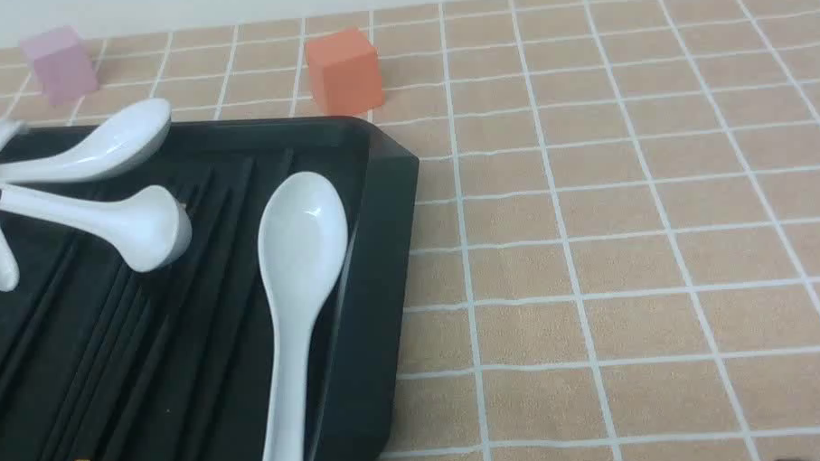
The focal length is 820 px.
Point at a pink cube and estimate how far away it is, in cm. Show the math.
Pixel: (52, 51)
Edges: (36, 76), (87, 52)
Size in pixels = sqrt((87 - 36)**2 + (76 - 52)**2) = 56 px
Actual size ~ 3.7 cm
Depth = focal length * actual size / size in pixels = 820 * 3.7 / 56 = 54.2 cm
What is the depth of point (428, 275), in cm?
39.7
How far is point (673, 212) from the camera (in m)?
0.409
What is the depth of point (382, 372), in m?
0.319
